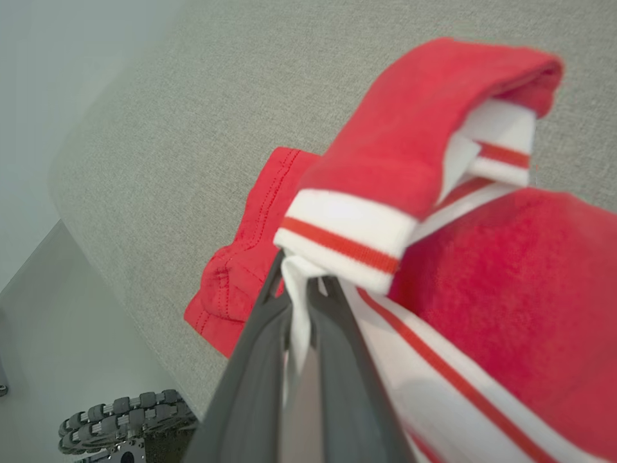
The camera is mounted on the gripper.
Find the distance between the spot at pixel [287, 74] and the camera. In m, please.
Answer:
0.240 metres
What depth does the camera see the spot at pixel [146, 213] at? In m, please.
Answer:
0.244 metres
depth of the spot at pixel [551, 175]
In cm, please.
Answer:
13.9 centimetres
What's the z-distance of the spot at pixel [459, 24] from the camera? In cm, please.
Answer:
19.6 centimetres
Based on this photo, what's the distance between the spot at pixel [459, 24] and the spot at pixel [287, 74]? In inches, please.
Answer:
4.5 inches
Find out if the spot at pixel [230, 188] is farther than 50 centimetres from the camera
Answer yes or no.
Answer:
no
